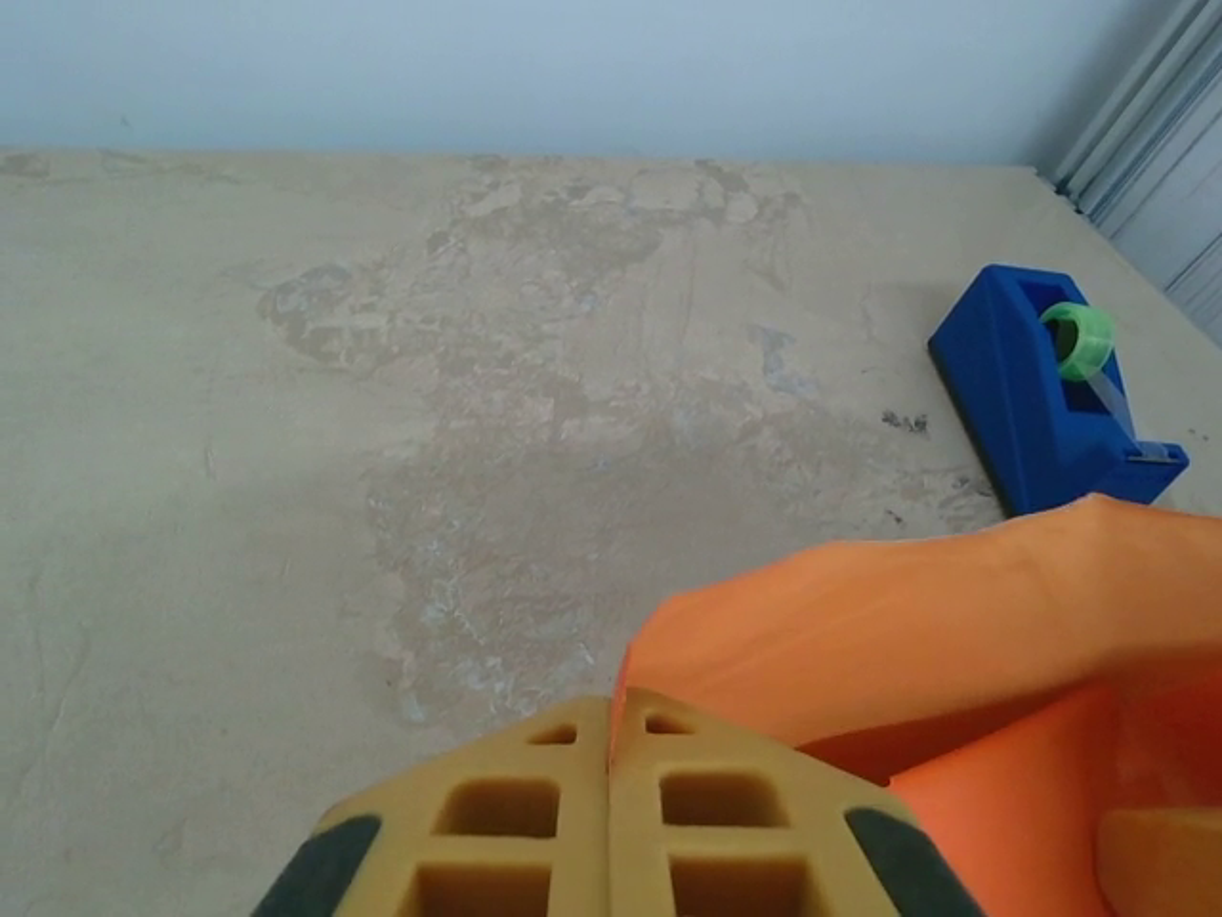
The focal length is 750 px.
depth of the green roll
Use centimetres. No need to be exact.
39
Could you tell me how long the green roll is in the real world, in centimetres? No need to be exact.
4
